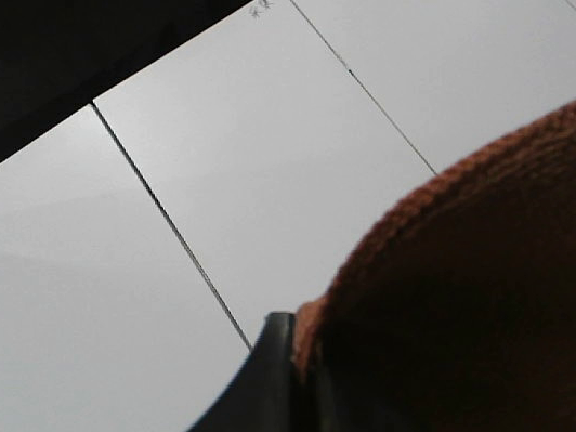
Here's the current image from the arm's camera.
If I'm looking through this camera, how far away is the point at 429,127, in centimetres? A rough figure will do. 85
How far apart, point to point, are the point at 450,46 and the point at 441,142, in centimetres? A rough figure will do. 18
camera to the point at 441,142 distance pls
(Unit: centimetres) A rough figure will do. 84
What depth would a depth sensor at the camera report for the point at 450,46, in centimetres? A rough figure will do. 89
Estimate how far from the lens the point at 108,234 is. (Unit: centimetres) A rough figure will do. 81
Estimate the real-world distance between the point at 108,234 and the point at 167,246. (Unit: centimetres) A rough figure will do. 9
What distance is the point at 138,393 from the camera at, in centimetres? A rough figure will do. 74
